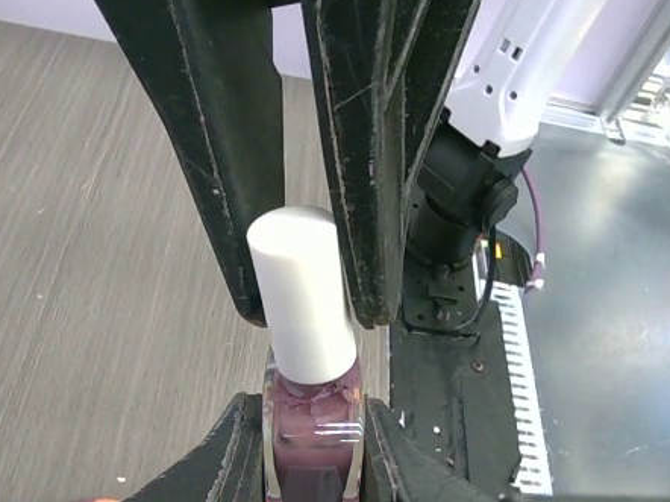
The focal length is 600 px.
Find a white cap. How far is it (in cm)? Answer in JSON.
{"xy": [294, 244], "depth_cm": 9.8}
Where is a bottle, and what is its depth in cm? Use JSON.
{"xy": [314, 381], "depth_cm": 11.4}
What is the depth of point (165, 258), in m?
0.52
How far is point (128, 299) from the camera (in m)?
0.49
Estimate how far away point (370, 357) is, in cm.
50.0
